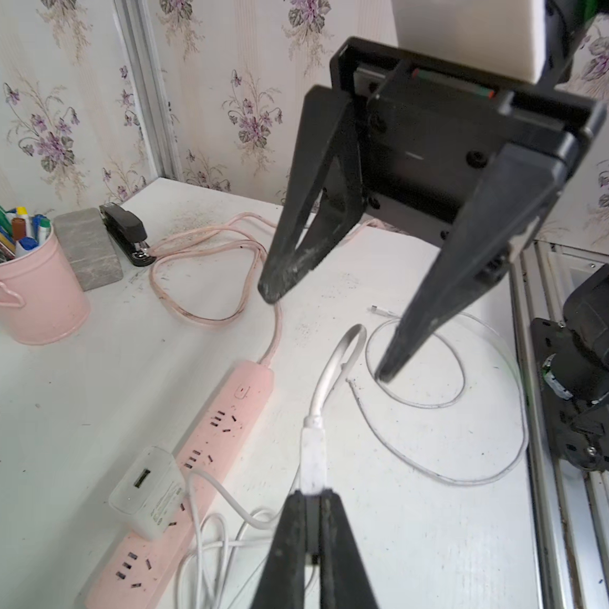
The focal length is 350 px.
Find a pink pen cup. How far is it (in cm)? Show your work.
Location: (32, 292)
Opposite edges: (12, 260), (52, 342)
Apparent size = √((52 - 12)² + (342 - 260)²) = 91 px
Physical size ≈ 10.8 cm
Distance = focal length · physical size / apparent size = 350 · 10.8 / 91 = 41.5 cm
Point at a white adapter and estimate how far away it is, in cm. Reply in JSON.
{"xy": [147, 495], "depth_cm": 25.0}
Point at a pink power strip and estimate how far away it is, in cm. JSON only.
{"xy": [133, 581], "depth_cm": 26.4}
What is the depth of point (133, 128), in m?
0.712
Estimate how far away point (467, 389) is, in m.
0.430
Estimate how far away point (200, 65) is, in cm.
66.1
